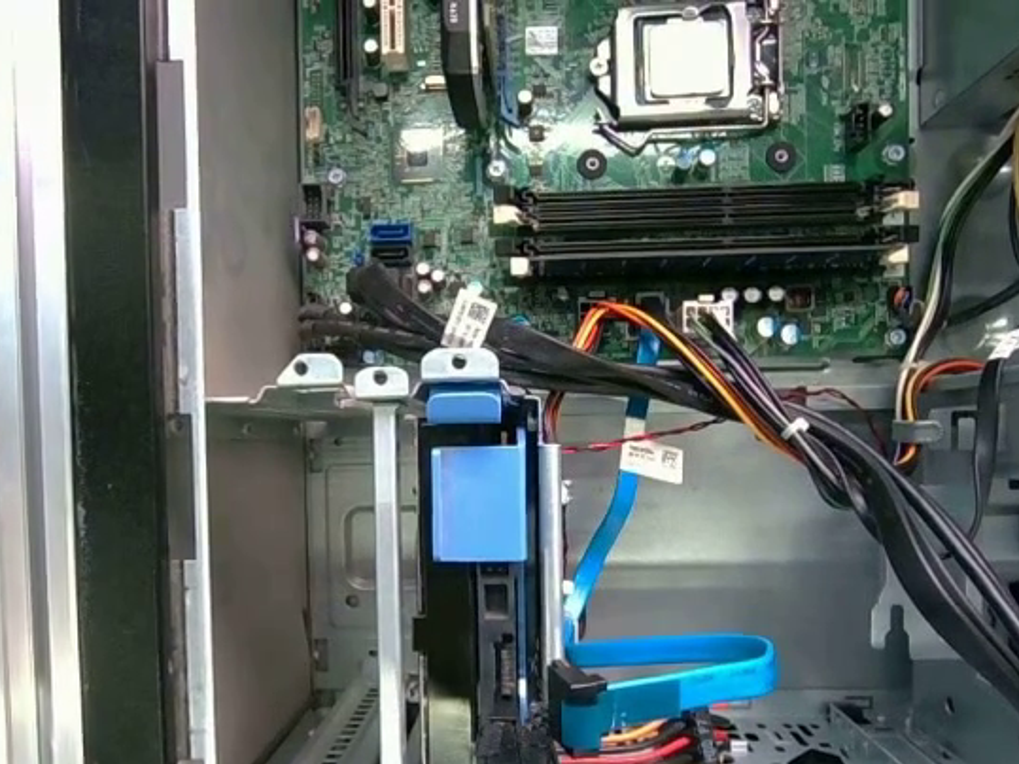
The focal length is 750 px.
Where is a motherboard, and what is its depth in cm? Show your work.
Pixel: (549, 156)
Edge pixels: (303, 179), (908, 179)
Size in the image = 908 - 303 = 605 px
Physical size ≈ 24.1 cm
Distance = focal length × physical size / size in the image = 750 × 24.1 / 605 = 29.9 cm
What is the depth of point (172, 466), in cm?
16.1
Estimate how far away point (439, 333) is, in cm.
24.4
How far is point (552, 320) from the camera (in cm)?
30.3
